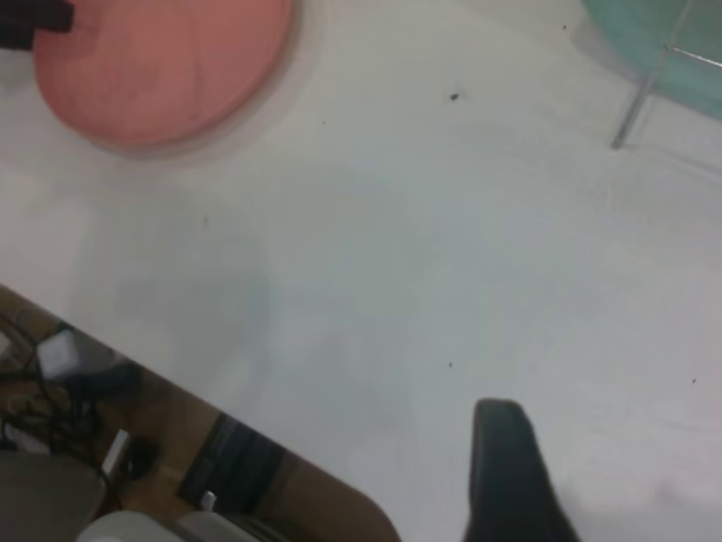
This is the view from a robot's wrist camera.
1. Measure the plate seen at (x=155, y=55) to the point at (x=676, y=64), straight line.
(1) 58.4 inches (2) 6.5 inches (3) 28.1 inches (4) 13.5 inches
4
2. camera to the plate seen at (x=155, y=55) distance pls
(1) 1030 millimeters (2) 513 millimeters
2
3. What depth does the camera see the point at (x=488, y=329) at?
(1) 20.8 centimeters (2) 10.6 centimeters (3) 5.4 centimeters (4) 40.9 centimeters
4
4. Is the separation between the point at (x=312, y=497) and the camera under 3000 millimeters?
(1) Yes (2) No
1
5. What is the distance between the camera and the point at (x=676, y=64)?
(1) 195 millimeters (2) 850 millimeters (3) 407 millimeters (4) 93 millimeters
3
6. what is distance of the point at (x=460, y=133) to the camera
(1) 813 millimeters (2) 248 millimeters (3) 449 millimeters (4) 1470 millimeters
3
